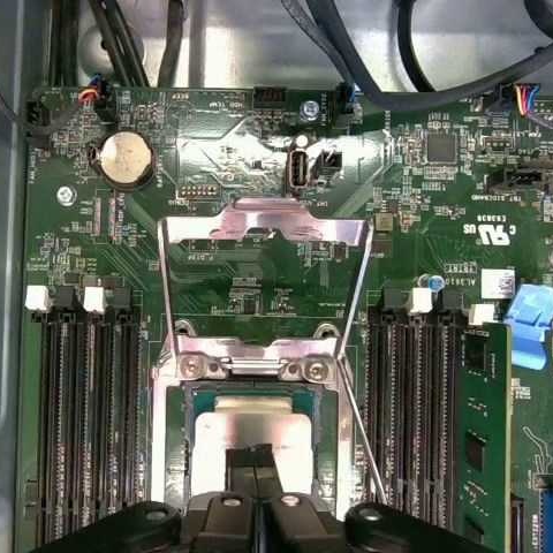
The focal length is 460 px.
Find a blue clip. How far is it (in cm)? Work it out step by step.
Location: (531, 311)
Opposite edges: (518, 364), (539, 286)
Apparent size = √((539 - 518)² + (364 - 286)²) = 81 px
True size ≈ 3.0 cm
Distance = focal length · true size / apparent size = 460 · 3.0 / 81 = 17.0 cm
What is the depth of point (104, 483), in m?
0.172
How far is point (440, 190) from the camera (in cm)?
17.7
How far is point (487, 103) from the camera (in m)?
0.176
